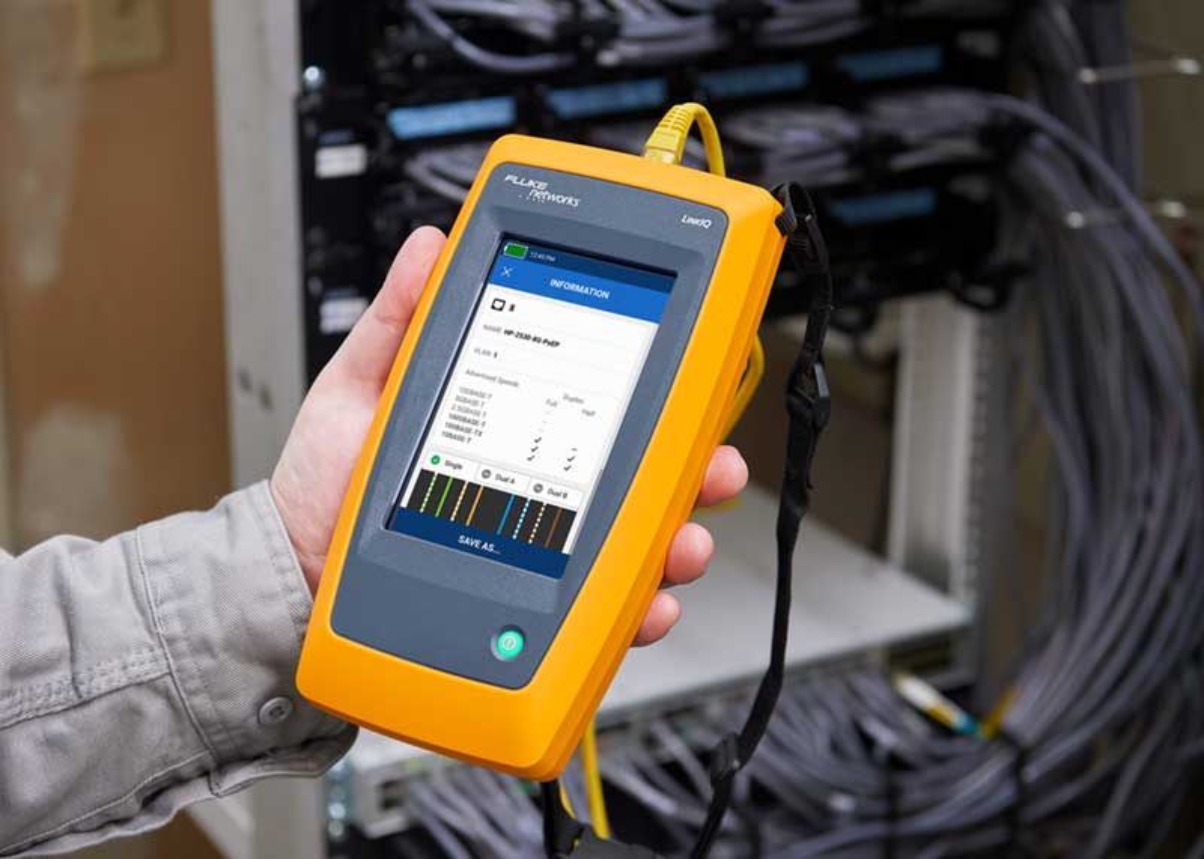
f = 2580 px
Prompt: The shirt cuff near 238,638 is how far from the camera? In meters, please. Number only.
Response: 0.809

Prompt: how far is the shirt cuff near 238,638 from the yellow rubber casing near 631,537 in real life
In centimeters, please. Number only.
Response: 13.1

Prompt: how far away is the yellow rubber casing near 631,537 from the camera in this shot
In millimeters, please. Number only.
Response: 777

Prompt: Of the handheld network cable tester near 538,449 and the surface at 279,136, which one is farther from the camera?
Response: surface at 279,136

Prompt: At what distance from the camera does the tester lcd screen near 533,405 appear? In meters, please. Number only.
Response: 0.805

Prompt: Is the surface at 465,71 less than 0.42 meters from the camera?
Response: no

